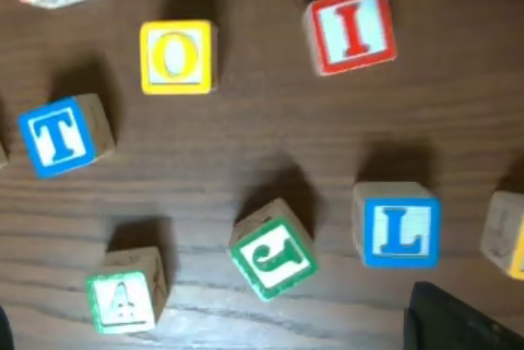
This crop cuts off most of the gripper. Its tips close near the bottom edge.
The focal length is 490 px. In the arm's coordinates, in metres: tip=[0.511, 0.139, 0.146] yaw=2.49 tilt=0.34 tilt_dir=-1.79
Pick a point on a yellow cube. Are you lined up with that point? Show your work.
Yellow cube: pixel (174, 39)
Going straight down, the gripper lands at: (240, 192)
Offset right in the picture: about -0.026 m
Offset up in the picture: about 0.071 m
Picture right, in the arm's axes = (cos(yaw), sin(yaw)) = (cos(2.49), sin(2.49)) = (-0.795, 0.606)
Picture up, in the arm's axes = (-sin(yaw), cos(yaw)) = (-0.606, -0.795)
Move = offset right * picture right + offset up * picture up = -0.026 * (-0.795, 0.606) + 0.071 * (-0.606, -0.795) = (-0.022, -0.072) m
Goal = tip + move = (0.511, 0.139) + (-0.022, -0.072) = (0.489, 0.067) m
Distance to move = sqrt((-0.022)^2 + (-0.072)^2) = 0.075 m
Lined up (within 0.02 m)? 0.075 >= 0.02, so no
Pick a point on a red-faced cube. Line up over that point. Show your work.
Red-faced cube: pixel (347, 21)
Going straight down, the gripper lands at: (240, 192)
Offset right in the picture: about 0.043 m
Offset up in the picture: about 0.077 m
Picture right, in the arm's axes = (cos(yaw), sin(yaw)) = (cos(2.49), sin(2.49)) = (-0.795, 0.606)
Picture up, in the arm's axes = (-sin(yaw), cos(yaw)) = (-0.606, -0.795)
Move = offset right * picture right + offset up * picture up = 0.043 * (-0.795, 0.606) + 0.077 * (-0.606, -0.795) = (-0.081, -0.035) m
Goal = tip + move = (0.511, 0.139) + (-0.081, -0.035) = (0.430, 0.104) m
Distance to move = sqrt((-0.081)^2 + (-0.035)^2) = 0.088 m
Lined up before the move (within 0.02 m)? 0.088 >= 0.02, so no
